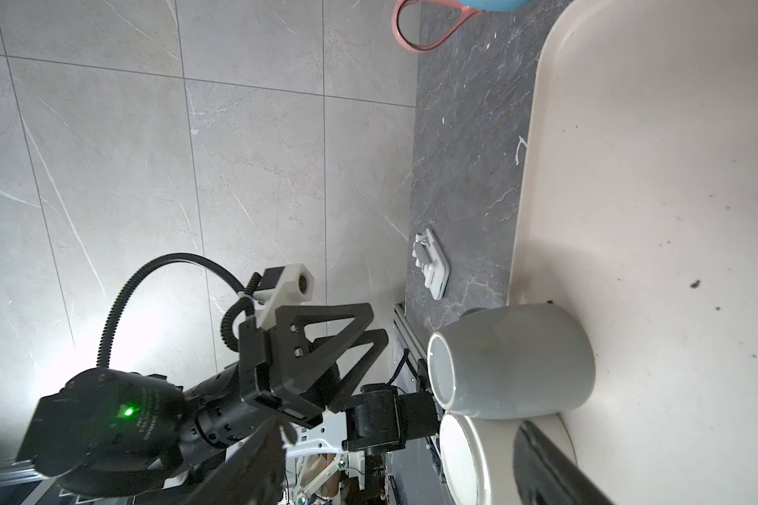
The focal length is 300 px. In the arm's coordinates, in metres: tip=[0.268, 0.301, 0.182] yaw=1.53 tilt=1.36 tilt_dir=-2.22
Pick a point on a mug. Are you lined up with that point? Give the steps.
Mug: pixel (511, 363)
Spot straight below the gripper: (746, 391)
Error right in the image: about -0.088 m
Error up in the image: about -0.001 m
Image right, in the arm's axes = (cos(yaw), sin(yaw)) = (cos(1.53), sin(1.53)) = (0.041, 0.999)
Image up, in the arm's axes = (-sin(yaw), cos(yaw)) = (-0.999, 0.041)
Move = error right * image right + error up * image up = -0.088 * (0.041, 0.999) + (-0.001) * (-0.999, 0.041) = (-0.003, -0.088) m
Goal = tip + move = (0.268, 0.301) + (-0.003, -0.088) = (0.265, 0.213) m
Length of the move = sqrt((-0.003)^2 + (-0.088)^2) = 0.088 m
Lined up (within 0.02 m)? 0.088 >= 0.02, so no
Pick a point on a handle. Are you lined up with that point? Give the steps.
Handle: pixel (466, 14)
Spot straight below the gripper: (746, 391)
Error right in the image: about -0.157 m
Error up in the image: about 0.320 m
Image right, in the arm's axes = (cos(yaw), sin(yaw)) = (cos(1.53), sin(1.53)) = (0.041, 0.999)
Image up, in the arm's axes = (-sin(yaw), cos(yaw)) = (-0.999, 0.041)
Move = error right * image right + error up * image up = -0.157 * (0.041, 0.999) + 0.320 * (-0.999, 0.041) = (-0.326, -0.144) m
Goal = tip + move = (0.268, 0.301) + (-0.326, -0.144) = (-0.058, 0.157) m
Length of the move = sqrt((-0.326)^2 + (-0.144)^2) = 0.356 m
Lined up (within 0.02 m)? 0.356 >= 0.02, so no
